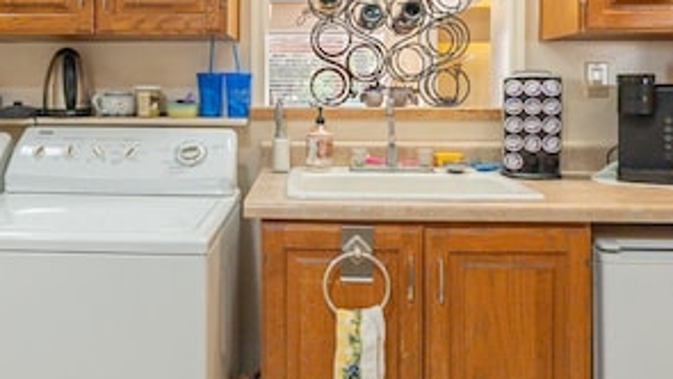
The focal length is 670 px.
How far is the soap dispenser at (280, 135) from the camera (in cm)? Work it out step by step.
Endpoints: (280, 98), (280, 173)
Actual span ≈ 24.5 cm
Span in the image = 173 - 98 = 75 px
Depth = focal length × actual span / span in the image = 670 × 24.5 / 75 = 218.9 cm
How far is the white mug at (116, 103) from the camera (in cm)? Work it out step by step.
Endpoints: (91, 102), (136, 102)
Actual span ≈ 14.7 cm
Span in the image = 136 - 91 = 45 px
Depth = focal length × actual span / span in the image = 670 × 14.7 / 45 = 218.9 cm
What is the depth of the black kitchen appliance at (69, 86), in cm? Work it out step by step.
Endpoints: (65, 46), (66, 117)
Actual span ≈ 24.0 cm
Span in the image = √((66 - 65)² + (117 - 46)²) = 71 px
Depth = focal length × actual span / span in the image = 670 × 24.0 / 71 = 226.5 cm
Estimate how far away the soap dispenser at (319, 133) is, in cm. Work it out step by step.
Endpoints: (323, 106), (318, 167)
Actual span ≈ 20.1 cm
Span in the image = √((323 - 318)² + (167 - 106)²) = 61 px
Depth = focal length × actual span / span in the image = 670 × 20.1 / 61 = 220.8 cm
